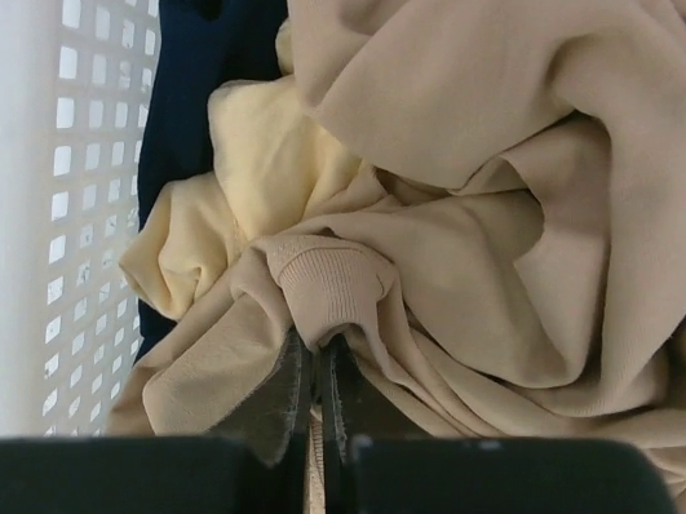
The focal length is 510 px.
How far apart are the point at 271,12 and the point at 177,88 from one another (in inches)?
1.30

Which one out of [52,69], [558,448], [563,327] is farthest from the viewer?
[563,327]

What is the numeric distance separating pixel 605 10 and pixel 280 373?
9.7cm

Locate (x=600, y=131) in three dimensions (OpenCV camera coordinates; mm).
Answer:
(57, -28, 113)

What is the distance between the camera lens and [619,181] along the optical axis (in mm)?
108

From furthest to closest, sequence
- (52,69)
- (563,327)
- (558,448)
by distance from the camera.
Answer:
(563,327)
(52,69)
(558,448)

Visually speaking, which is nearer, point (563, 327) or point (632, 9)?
point (632, 9)

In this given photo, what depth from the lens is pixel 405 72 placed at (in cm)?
11.4

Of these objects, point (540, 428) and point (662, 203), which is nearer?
point (662, 203)

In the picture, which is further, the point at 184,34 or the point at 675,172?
the point at 184,34

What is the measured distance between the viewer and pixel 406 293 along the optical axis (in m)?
0.13

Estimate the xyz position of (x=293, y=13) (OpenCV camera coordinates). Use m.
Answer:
(-0.012, -0.059, 0.122)

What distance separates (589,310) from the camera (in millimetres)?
119

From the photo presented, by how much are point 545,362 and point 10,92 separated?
133 mm

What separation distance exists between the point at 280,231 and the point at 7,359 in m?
0.07

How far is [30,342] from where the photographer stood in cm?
11.3

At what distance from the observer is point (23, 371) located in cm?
11.3

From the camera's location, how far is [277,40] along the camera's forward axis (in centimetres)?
14.1

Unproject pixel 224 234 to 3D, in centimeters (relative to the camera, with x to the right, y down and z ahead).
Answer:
(-3.6, -0.7, 15.0)

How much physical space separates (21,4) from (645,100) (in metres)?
0.12

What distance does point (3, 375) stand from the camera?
0.11m

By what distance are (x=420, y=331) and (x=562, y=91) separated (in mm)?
67

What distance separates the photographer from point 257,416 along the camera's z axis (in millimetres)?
83
